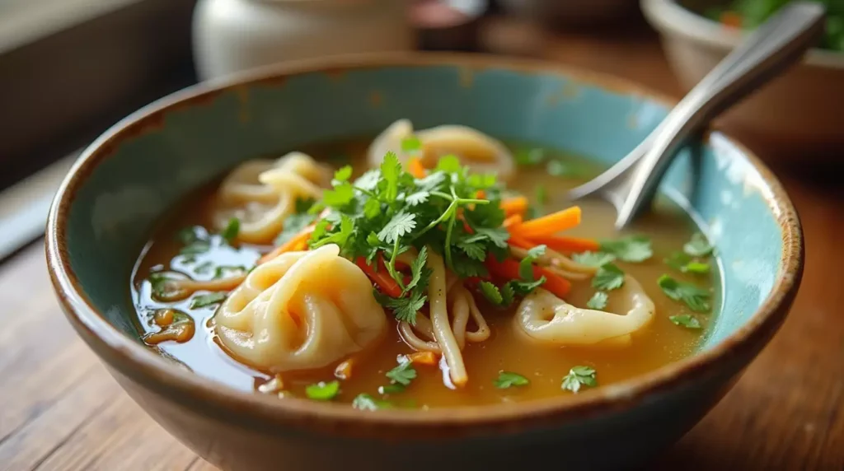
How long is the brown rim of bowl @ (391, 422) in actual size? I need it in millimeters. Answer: 153 mm.
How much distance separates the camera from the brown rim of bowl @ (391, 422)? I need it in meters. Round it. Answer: 0.24 m.
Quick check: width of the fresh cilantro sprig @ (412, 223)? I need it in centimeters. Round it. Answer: 6 cm.
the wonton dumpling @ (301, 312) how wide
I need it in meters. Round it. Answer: 0.04 m.
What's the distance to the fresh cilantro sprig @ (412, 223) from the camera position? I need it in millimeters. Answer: 310 mm.
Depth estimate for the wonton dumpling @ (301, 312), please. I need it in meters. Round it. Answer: 0.31 m.
